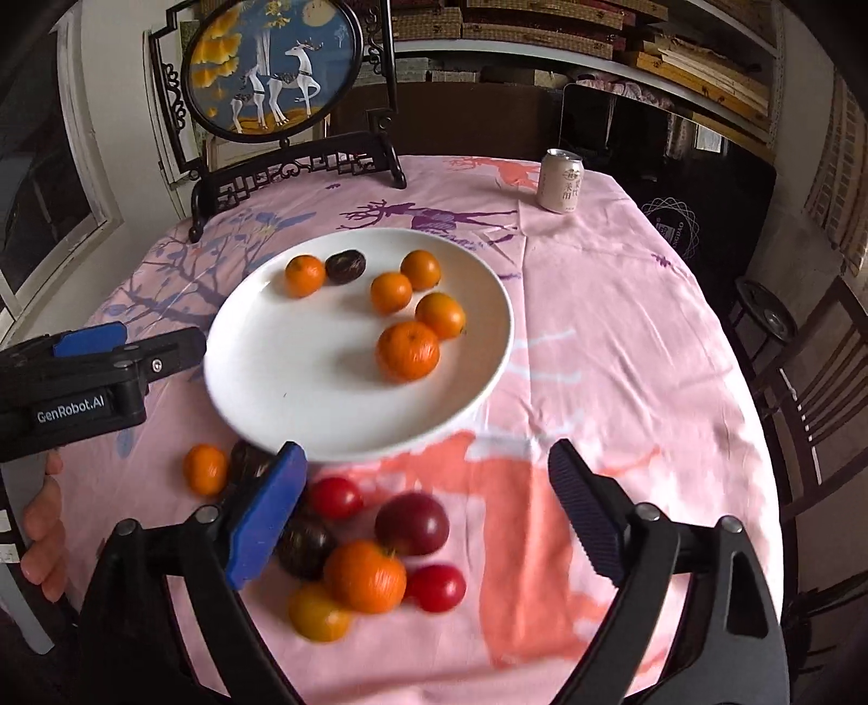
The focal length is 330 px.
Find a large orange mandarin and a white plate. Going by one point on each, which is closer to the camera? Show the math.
Large orange mandarin: at (408, 348), depth ≈ 22.3 cm
White plate: at (291, 368), depth ≈ 25.5 cm
Comparison: 22.3 < 25.5
Answer: large orange mandarin
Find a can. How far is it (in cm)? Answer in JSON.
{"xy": [562, 172], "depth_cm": 39.0}
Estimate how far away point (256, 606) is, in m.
0.14
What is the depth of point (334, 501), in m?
0.17
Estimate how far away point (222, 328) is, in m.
0.26
